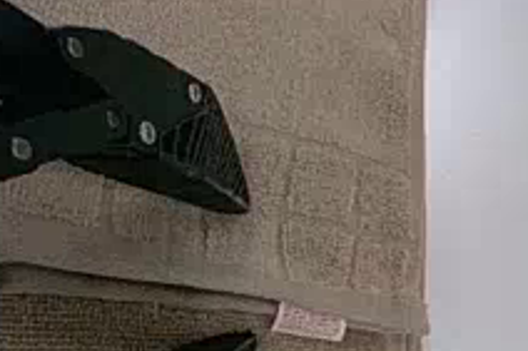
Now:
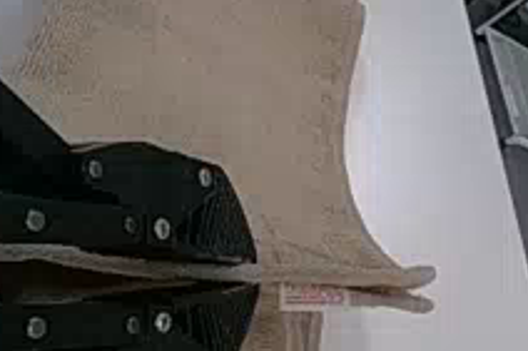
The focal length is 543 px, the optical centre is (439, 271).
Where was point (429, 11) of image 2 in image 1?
out of view
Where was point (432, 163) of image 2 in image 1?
out of view
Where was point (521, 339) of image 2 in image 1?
out of view
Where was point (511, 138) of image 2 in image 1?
out of view
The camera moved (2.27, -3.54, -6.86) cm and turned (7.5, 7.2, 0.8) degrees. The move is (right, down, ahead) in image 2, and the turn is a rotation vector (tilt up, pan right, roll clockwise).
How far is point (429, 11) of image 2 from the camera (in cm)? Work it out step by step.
Same point in image 1: out of view, so can't triangulate
Estimated depth ≈ 54.3 cm
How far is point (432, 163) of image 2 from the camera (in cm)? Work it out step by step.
Same point in image 1: out of view, so can't triangulate
Estimated depth ≈ 46.1 cm
